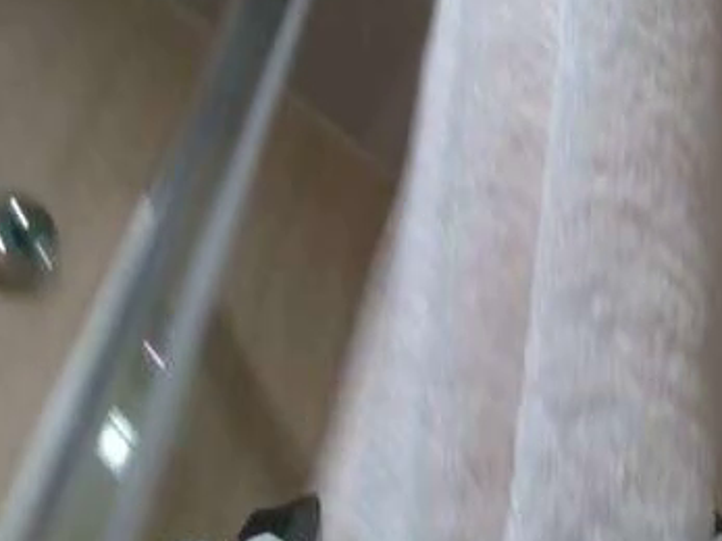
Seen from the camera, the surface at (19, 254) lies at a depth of 87.1 cm.
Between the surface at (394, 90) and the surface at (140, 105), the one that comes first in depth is the surface at (140, 105).
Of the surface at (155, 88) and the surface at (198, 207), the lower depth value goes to the surface at (198, 207).
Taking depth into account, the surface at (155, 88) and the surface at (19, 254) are 31.6 cm apart.
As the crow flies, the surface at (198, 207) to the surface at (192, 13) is 77.6 cm.
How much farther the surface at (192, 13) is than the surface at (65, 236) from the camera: 29.4 cm.
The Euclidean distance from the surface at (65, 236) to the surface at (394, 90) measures 58.3 cm.
